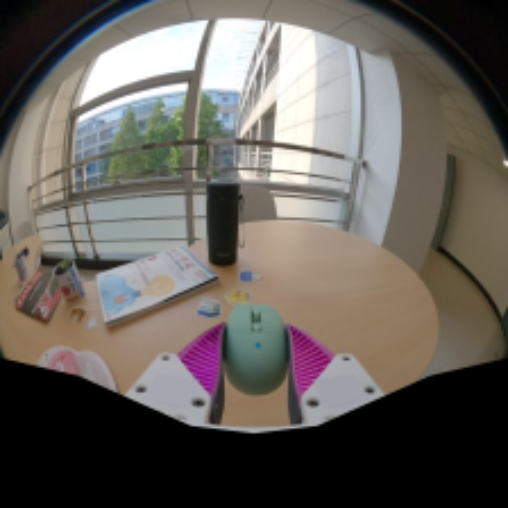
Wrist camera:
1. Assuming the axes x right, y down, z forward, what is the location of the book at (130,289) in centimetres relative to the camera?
(-28.3, 8.2, 38.5)
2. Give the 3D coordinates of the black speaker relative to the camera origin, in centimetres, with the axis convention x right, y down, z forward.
(-7.2, -12.9, 45.0)
